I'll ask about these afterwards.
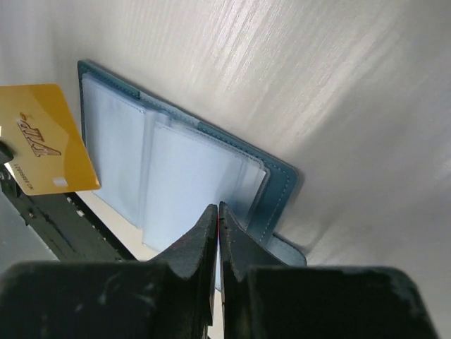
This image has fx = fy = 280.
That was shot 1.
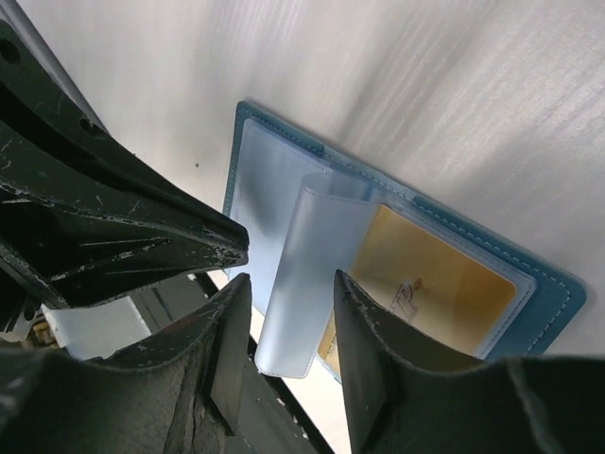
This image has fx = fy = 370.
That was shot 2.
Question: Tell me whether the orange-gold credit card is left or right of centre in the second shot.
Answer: Right

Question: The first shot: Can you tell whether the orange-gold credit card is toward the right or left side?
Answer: Left

